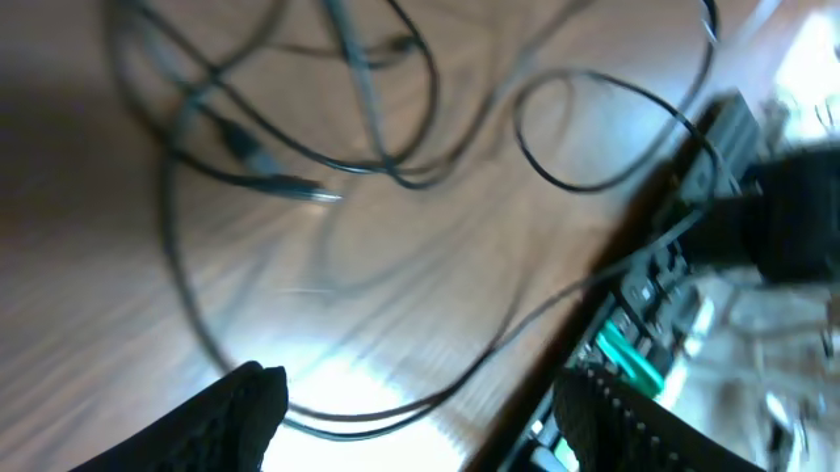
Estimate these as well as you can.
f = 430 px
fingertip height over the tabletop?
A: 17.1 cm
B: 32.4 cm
A

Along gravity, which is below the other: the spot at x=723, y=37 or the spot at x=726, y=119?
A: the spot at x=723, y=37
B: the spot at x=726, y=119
A

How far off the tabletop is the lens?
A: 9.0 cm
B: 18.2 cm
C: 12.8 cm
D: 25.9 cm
D

